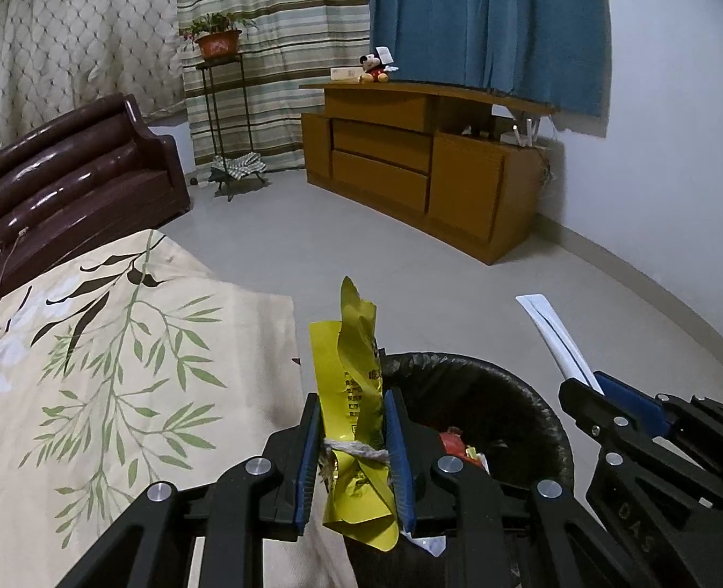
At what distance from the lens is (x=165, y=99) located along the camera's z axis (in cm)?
184.2

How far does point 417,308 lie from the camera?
3.678 feet

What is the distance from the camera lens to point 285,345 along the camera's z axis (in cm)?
23.4

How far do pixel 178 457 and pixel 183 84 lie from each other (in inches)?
106.32

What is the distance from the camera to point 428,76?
1562 mm

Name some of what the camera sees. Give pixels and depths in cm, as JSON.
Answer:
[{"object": "Mickey plush", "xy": [375, 68], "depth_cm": 142.3}, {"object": "yellow wrapper", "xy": [354, 385], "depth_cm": 10.6}, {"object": "floral cloth", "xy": [96, 369], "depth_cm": 17.9}]

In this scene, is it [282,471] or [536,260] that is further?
[536,260]

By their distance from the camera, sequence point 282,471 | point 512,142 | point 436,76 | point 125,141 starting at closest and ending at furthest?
point 282,471 → point 512,142 → point 436,76 → point 125,141

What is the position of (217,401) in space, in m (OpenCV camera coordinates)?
(-0.080, 0.059, 0.164)

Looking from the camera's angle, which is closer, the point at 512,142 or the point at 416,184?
the point at 512,142

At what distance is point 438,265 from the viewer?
1.323 m

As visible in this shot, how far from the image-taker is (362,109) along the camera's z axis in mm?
1392

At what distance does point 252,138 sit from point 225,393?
2322 mm

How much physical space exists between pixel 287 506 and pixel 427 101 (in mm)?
1362

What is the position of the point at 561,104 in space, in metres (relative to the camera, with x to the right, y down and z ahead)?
(0.918, -0.895, 1.130)

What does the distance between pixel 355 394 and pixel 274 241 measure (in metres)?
1.495

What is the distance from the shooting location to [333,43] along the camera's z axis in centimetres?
176.0

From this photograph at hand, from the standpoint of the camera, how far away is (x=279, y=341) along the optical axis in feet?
0.756
